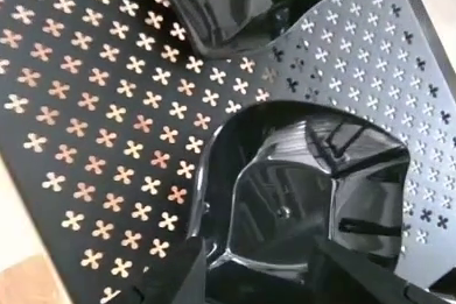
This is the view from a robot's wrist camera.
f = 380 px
### left/right + up/down from the tool axis to the perforated stand near (79, 127)
In the plane normal to the approach direction, the tool must move to align with the perforated stand near (79, 127) by 6.7 centimetres to the left and 2.5 centimetres up.

### Can you tell how far the perforated stand near (79, 127) is from the camera?
Measured from the camera, the perforated stand near (79, 127) is 14.6 centimetres away.

